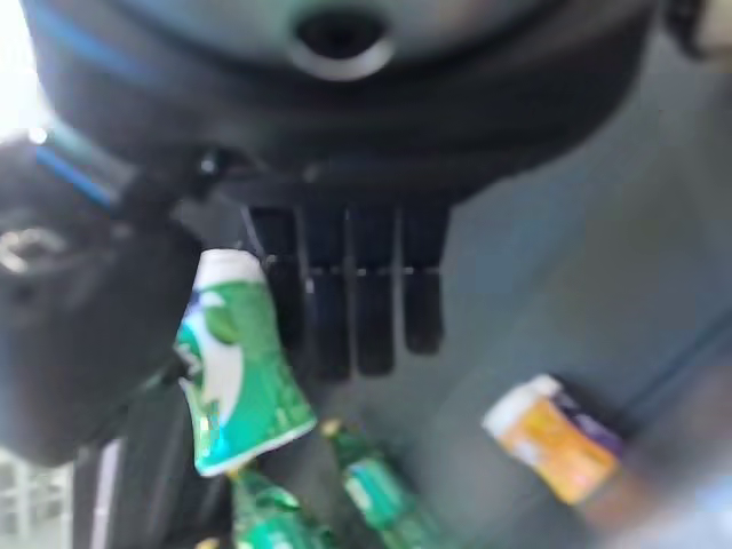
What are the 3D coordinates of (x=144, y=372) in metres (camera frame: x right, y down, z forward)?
(-0.045, 0.017, 0.070)

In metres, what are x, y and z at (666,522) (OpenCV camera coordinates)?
(0.140, 0.110, 0.158)

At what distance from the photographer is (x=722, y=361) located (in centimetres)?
20.4

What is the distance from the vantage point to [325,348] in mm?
111

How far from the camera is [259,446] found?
11.4 cm

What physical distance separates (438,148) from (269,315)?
0.078m

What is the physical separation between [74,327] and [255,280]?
6.2cm

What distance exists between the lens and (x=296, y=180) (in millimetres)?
63

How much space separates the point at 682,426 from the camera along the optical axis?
200mm

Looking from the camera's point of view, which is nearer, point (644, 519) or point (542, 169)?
point (644, 519)

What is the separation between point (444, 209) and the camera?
0.303ft

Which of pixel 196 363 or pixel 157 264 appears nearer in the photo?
pixel 157 264

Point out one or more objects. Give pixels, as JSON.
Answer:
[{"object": "cup", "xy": [241, 366]}]

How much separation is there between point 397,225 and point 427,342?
42 mm

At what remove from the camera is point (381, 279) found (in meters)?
0.109

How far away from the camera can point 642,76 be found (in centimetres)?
23.5

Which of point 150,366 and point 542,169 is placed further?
point 542,169
